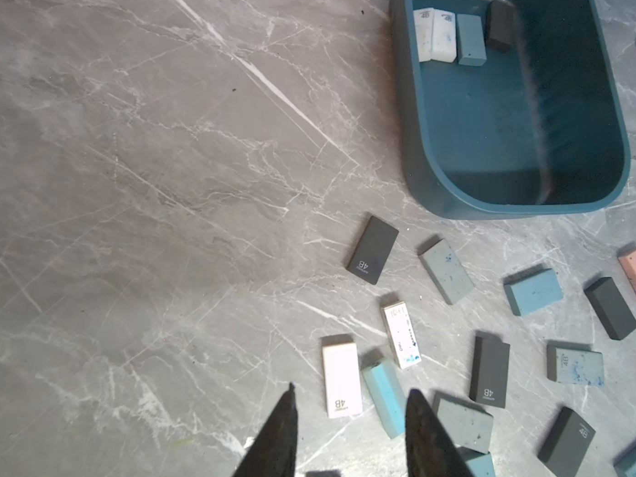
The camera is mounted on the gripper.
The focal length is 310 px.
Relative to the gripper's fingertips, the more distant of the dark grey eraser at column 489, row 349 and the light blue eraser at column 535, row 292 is the light blue eraser.
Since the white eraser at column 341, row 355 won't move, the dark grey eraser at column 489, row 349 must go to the left in the image to meet it.
